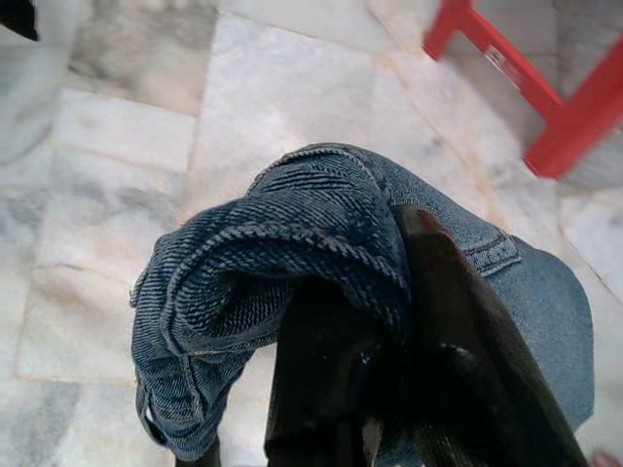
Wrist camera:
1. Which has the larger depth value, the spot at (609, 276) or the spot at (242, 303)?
the spot at (609, 276)
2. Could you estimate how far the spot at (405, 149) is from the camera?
~66.2 cm
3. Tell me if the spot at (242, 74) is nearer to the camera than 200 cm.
yes
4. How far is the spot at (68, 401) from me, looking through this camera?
~62.8 cm
